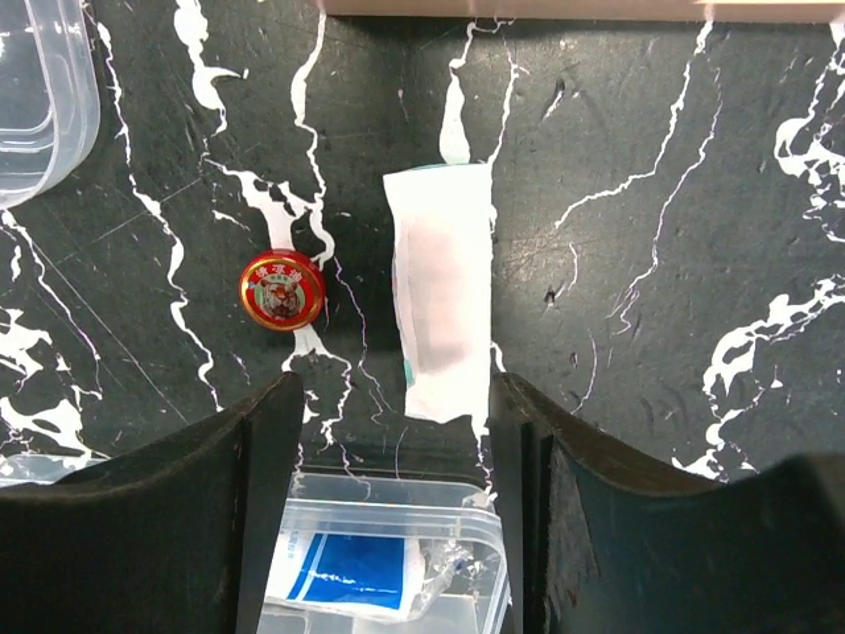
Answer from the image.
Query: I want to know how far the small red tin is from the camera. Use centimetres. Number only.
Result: 15.8
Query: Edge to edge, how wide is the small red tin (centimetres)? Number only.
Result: 2.6
